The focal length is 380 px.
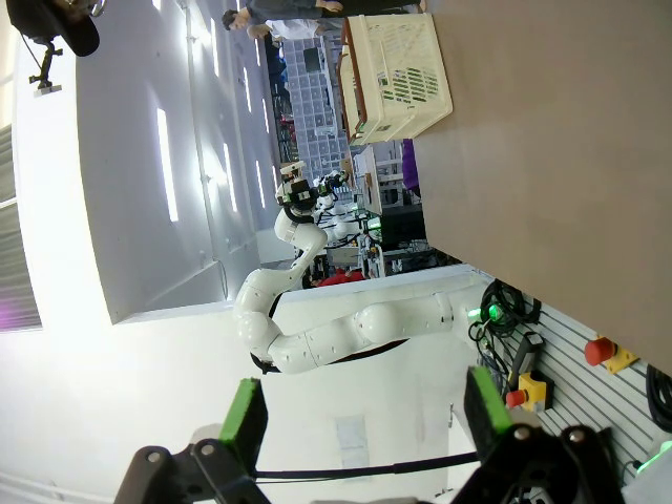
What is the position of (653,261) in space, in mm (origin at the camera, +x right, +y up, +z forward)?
(324, -1, 289)

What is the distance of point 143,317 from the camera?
212.7 centimetres

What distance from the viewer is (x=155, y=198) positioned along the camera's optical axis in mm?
2898

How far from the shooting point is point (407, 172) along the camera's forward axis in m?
1.735

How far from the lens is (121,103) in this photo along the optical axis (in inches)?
90.80

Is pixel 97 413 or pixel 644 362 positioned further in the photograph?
pixel 97 413

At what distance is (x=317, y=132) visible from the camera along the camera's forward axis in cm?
729.0

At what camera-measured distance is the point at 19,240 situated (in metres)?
1.908

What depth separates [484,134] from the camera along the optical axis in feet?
2.116

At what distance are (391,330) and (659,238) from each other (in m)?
0.727

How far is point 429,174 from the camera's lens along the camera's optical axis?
1.037 meters

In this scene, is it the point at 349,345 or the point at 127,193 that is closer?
the point at 349,345

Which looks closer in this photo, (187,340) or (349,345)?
(349,345)

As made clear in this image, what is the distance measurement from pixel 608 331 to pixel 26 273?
114.00 inches

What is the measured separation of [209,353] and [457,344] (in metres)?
1.420

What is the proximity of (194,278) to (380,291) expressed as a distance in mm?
2269

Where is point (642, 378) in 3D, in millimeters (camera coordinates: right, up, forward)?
(462, -177, 418)

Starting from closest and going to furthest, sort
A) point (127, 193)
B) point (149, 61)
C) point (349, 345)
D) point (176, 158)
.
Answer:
point (349, 345) → point (127, 193) → point (149, 61) → point (176, 158)

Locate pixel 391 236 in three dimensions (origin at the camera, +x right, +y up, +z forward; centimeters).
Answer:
(53.0, 23.1, 358.8)

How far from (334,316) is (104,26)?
256.6 centimetres

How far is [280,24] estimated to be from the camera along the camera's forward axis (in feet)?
9.597

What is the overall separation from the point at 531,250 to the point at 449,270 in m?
1.663

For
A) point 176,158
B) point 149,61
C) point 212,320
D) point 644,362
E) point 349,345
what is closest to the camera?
point 644,362
